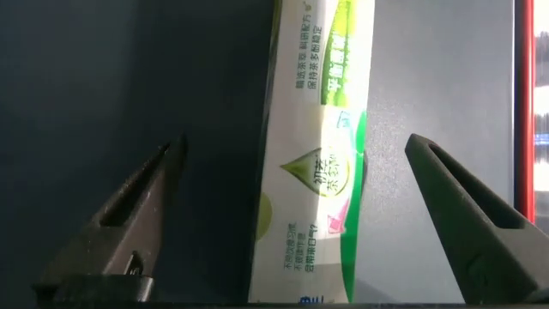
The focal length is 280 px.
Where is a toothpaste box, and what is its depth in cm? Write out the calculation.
Pixel: (322, 28)
Edge pixels: (266, 147), (363, 155)
Size in the image = √((363 − 266)² + (155 − 147)²) = 97 px
True size ≈ 3.4 cm
Distance = focal length × true size / size in the image = 280 × 3.4 / 97 = 9.8 cm
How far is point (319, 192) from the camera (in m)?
0.092
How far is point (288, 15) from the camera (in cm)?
9.8
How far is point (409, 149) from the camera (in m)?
0.123
